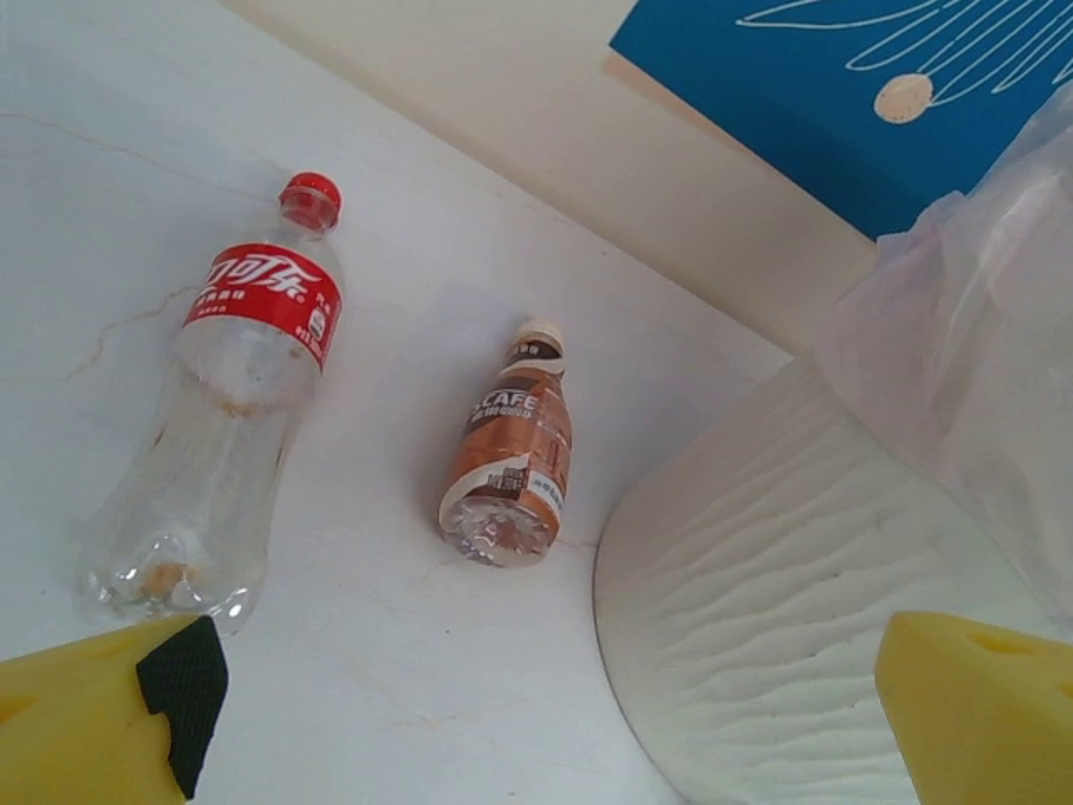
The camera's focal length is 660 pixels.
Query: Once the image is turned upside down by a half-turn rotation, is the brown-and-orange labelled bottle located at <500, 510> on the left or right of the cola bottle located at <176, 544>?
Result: left
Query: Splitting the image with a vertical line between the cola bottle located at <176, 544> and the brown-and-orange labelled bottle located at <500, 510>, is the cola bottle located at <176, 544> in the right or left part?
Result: left
